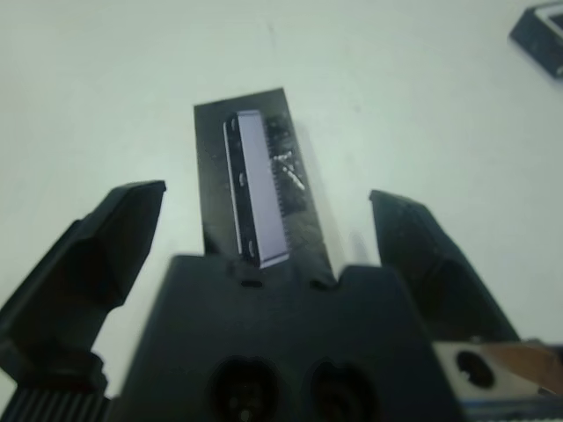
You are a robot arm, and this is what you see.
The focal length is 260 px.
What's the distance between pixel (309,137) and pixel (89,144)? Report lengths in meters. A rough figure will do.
0.15 m.
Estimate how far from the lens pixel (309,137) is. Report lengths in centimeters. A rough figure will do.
16 cm.
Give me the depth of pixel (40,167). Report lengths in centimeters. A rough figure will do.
18 cm.
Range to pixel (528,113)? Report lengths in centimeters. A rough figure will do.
15 cm.
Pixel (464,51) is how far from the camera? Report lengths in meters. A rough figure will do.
0.18 m.
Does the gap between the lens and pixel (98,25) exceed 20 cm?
Yes.
